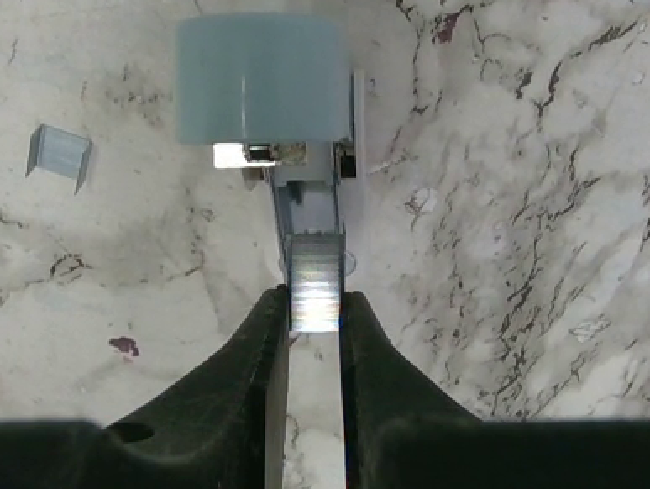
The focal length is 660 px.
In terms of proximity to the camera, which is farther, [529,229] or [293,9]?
[529,229]

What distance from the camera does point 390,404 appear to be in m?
0.08

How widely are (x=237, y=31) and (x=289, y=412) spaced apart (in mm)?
173

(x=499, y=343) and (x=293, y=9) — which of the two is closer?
(x=293, y=9)

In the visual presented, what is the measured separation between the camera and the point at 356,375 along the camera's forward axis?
0.09m

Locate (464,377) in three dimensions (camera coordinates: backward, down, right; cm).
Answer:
(-21.0, 4.2, 4.5)

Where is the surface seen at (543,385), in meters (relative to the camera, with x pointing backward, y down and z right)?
(-0.211, 0.045, 0.070)

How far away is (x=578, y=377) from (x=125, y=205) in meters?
0.15

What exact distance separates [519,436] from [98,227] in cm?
16.4

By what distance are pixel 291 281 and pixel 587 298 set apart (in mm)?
92

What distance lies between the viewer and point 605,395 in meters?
0.21

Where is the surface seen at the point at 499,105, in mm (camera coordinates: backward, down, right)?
(-151, -32, 41)

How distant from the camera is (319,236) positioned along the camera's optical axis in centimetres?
14.8

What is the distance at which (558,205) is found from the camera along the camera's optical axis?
167 mm

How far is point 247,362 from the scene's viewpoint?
0.329 ft

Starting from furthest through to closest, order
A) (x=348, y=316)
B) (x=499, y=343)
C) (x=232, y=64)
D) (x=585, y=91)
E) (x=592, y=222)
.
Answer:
(x=499, y=343)
(x=592, y=222)
(x=585, y=91)
(x=348, y=316)
(x=232, y=64)

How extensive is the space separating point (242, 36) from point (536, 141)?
102 millimetres

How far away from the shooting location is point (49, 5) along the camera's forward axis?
14.3cm

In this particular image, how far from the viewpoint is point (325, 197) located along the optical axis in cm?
14.7

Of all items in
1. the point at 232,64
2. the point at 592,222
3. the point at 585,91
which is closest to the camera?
the point at 232,64

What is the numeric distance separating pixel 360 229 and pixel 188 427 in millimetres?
106

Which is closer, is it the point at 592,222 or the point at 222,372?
the point at 222,372

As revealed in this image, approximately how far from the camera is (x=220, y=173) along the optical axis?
6.60 inches
